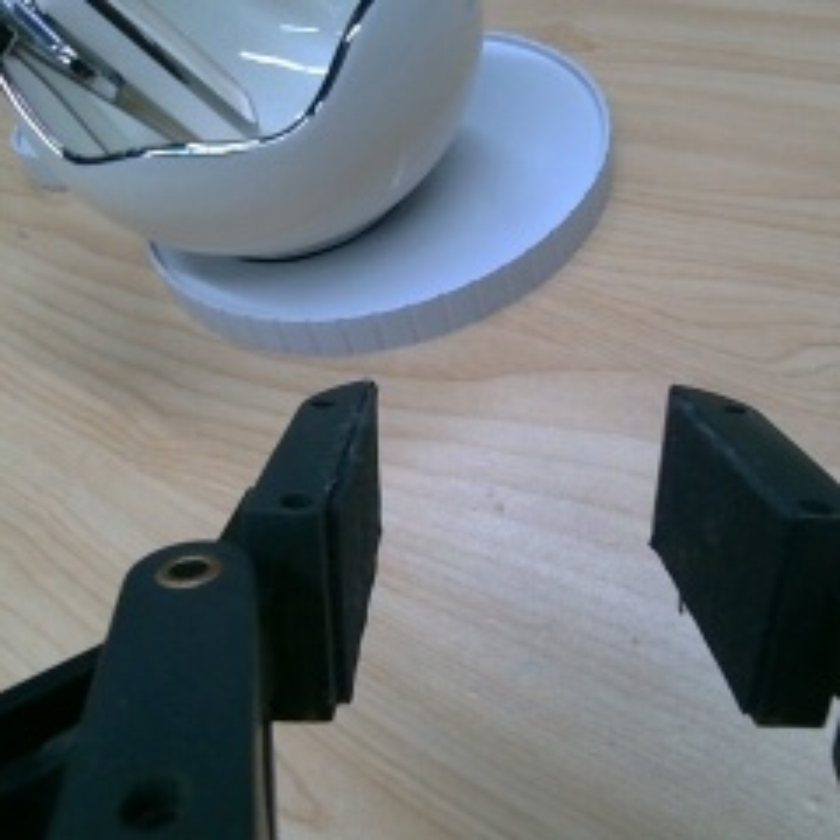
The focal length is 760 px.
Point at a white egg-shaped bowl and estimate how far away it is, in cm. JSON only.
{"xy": [271, 197], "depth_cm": 19.3}
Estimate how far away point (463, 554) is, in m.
0.185
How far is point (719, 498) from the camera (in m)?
0.089
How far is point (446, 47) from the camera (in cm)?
19.5
